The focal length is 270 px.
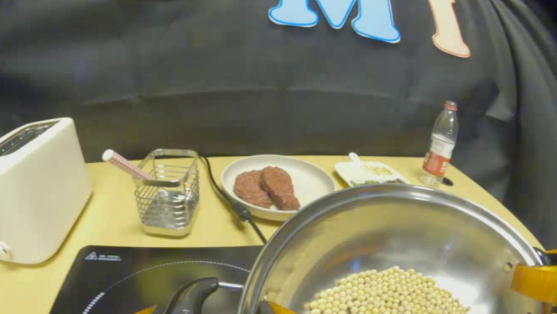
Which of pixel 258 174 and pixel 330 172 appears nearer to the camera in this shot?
pixel 258 174

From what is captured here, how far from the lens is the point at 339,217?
8.31 inches

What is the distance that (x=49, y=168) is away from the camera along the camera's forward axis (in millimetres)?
273

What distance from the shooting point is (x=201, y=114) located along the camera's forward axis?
0.574m

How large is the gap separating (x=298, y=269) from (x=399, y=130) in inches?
26.02

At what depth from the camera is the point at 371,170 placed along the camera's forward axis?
0.606 metres

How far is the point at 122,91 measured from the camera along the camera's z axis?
496mm

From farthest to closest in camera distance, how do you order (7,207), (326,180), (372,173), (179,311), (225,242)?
(372,173), (326,180), (225,242), (7,207), (179,311)

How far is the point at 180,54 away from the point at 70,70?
25.3cm

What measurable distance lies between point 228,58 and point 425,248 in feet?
1.720

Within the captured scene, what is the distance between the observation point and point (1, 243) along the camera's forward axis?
190 millimetres

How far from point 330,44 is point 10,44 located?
0.760 meters

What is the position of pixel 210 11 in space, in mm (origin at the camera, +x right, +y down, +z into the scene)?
(-119, -360, 487)

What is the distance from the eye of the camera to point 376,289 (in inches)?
7.91

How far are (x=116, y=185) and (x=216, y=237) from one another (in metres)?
0.266

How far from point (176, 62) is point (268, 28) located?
22.1 cm

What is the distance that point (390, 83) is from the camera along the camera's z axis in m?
0.660

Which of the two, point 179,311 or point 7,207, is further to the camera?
point 7,207

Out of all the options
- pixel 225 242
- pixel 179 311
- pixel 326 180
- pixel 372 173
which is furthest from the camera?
pixel 372 173

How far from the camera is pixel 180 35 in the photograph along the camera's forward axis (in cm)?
49.0

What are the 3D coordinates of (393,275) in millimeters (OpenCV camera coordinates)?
(116, 118, 215)

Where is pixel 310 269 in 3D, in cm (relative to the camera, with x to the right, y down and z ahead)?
(3.0, 9.8, 19.6)

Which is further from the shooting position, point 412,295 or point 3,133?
point 3,133
